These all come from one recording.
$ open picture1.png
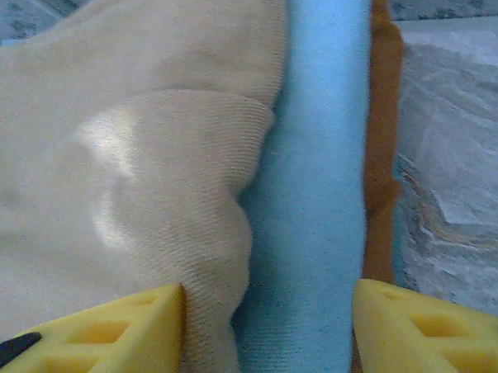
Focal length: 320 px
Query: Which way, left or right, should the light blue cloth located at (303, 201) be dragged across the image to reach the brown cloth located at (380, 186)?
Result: right
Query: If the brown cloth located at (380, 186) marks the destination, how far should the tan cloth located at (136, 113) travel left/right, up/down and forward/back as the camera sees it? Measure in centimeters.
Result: right 10.1 centimeters, down 2.8 centimeters, forward 3.6 centimeters
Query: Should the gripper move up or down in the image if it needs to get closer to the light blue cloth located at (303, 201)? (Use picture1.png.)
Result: up
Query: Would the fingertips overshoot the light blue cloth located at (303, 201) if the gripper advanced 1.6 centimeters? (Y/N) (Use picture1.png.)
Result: N
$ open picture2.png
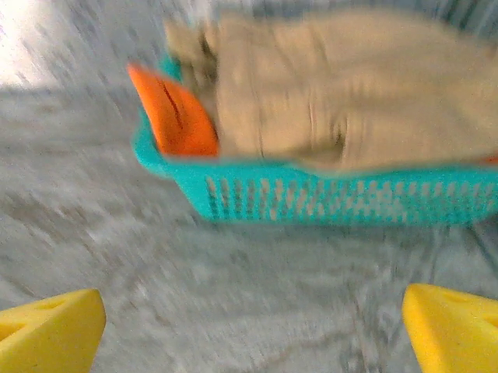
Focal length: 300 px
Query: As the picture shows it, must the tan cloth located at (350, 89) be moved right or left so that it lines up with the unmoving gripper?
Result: left
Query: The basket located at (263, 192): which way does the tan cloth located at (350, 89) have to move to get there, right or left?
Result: left
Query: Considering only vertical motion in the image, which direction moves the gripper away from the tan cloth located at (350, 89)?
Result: down
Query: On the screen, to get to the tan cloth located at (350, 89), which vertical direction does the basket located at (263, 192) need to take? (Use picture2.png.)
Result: up
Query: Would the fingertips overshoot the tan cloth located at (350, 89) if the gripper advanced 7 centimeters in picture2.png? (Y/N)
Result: N
